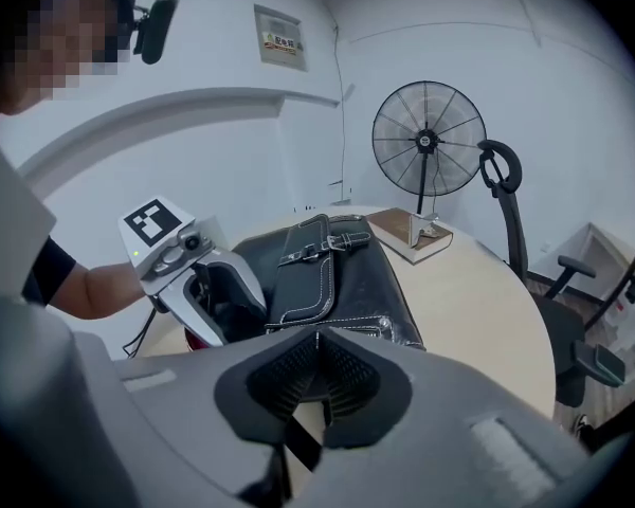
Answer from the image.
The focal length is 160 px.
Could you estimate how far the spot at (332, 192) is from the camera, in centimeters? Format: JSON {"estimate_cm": 152.7}
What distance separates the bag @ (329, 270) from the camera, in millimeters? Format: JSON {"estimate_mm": 177}
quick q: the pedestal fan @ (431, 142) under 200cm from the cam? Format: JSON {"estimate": true}
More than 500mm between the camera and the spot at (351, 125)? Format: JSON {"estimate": true}
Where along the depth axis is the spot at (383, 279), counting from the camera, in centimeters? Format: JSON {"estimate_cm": 16.5}
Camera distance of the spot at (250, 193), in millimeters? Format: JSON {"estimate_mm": 1028}
